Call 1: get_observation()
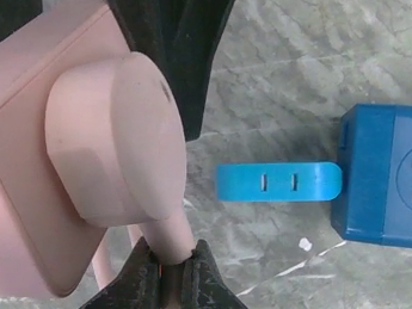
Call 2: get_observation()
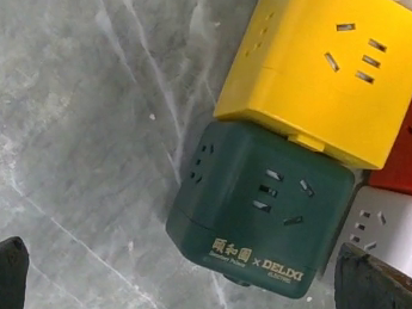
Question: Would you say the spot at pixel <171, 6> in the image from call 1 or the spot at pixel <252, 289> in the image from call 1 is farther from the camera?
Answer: The spot at pixel <252, 289> in the image from call 1

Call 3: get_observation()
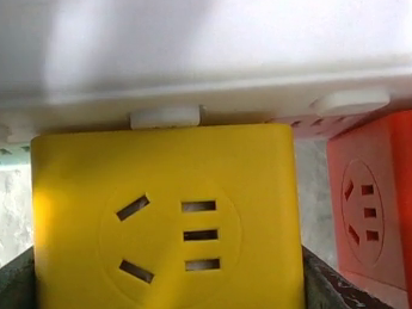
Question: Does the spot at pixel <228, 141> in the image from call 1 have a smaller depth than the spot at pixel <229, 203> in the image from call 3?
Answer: No

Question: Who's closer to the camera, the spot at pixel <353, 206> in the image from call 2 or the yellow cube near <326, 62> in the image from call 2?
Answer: The yellow cube near <326, 62> in the image from call 2

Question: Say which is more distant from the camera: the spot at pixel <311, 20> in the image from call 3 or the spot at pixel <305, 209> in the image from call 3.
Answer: The spot at pixel <305, 209> in the image from call 3

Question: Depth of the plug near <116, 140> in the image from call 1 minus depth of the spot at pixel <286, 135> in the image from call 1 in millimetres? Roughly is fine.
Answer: -183 mm

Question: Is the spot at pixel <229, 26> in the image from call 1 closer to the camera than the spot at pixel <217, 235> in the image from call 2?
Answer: No

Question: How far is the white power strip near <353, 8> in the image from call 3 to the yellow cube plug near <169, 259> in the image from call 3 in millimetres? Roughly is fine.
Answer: 63 mm

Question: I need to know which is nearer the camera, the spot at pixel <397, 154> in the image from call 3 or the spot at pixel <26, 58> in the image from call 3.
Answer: The spot at pixel <26, 58> in the image from call 3

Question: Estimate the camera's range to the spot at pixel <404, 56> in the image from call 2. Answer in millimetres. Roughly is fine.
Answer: 194 mm

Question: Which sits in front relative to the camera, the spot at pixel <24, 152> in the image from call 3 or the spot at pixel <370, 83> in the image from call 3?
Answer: The spot at pixel <370, 83> in the image from call 3

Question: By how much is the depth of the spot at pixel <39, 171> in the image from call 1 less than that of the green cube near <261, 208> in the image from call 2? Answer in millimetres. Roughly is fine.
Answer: 95 mm

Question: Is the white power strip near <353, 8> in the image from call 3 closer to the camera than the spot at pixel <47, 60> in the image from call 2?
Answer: Yes

